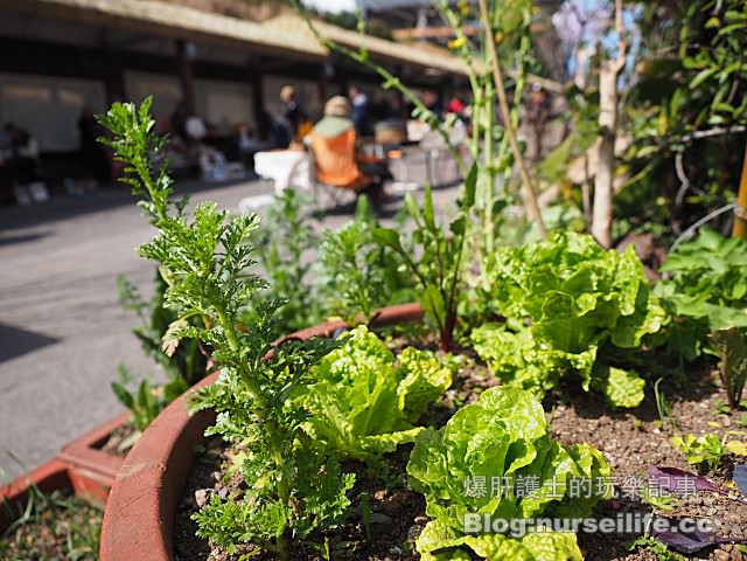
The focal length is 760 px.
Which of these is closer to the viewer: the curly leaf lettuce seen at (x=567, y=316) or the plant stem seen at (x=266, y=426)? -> the plant stem
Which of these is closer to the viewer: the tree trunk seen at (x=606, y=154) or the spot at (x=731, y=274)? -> the spot at (x=731, y=274)
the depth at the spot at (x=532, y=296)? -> 86.7 cm
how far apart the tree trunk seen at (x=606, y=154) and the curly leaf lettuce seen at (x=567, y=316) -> 41.3 cm
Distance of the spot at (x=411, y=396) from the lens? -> 83.6 cm
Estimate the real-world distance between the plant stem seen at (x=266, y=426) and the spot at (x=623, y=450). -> 39.8 cm
